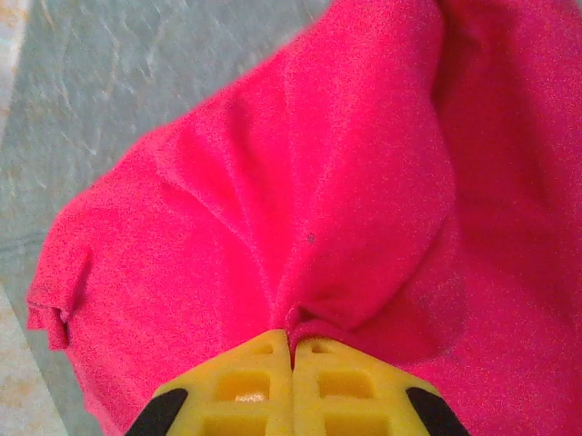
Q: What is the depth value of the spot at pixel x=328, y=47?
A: 5.6in.
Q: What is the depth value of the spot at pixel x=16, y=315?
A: 24.5in.
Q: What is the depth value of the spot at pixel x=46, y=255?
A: 14.9in.
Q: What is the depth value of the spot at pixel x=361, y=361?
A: 2.9in.
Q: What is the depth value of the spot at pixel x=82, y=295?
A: 14.7in.
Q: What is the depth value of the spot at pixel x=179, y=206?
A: 9.4in.
